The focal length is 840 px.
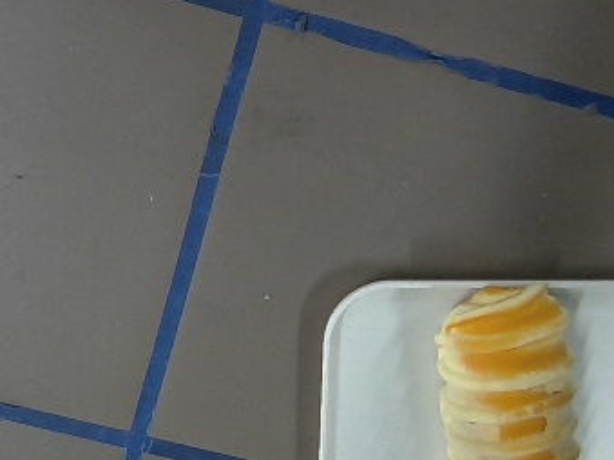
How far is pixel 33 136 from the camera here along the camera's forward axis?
0.407 meters

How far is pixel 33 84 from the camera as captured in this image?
15.80 inches

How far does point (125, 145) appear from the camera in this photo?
1.357ft

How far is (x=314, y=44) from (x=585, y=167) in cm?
15.2

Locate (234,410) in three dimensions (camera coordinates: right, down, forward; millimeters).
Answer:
(-39, 97, 452)

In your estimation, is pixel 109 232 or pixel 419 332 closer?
pixel 109 232

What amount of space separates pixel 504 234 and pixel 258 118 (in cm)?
14.1

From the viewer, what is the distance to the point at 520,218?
1.472 feet

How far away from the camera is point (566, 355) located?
0.436 metres

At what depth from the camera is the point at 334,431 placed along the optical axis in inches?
18.02

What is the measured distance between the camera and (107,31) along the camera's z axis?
0.401 meters

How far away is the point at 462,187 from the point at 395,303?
0.068m

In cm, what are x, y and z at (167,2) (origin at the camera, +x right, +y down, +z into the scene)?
(-6.7, -10.9, 40.2)

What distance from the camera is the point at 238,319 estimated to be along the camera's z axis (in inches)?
17.35

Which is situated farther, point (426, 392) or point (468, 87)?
point (426, 392)

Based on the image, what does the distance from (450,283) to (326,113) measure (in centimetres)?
10.9

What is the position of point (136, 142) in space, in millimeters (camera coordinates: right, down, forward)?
(-84, -44, 414)

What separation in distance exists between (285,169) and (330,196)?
2.7cm

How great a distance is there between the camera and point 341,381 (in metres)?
0.453

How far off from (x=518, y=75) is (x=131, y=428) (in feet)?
0.886
